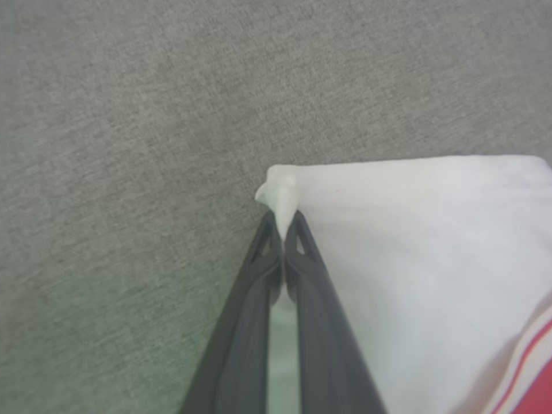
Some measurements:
I want to know how far the spot at (543, 313) is from the camera. Reply in plain English.
Answer:
Somewhere near 0.11m.
What distance is there between the spot at (482, 359) and the spot at (543, 313)? Reply in plain English.
Answer:
About 0.03m, straight-line.
How far does the camera sit from the spot at (45, 204)? Reply in plain English.
Answer:
0.11m.
What depth would a depth sensor at the camera report for the spot at (436, 388)? Reply in plain English.
Answer:
Looks like 0.11m.
Find the distance between the spot at (475, 349) and the camera. Reply in plain English.
Answer:
It's about 0.11m away.
